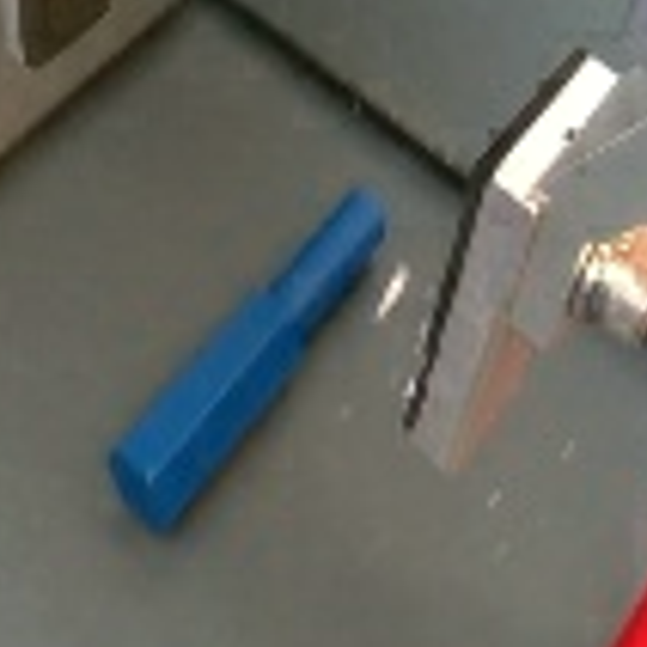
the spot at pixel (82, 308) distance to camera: 28.3 cm
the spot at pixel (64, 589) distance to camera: 23.8 cm
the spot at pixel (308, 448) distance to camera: 26.6 cm
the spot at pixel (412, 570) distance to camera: 25.1 cm
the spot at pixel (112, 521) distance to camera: 24.8 cm
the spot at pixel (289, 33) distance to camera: 34.1 cm
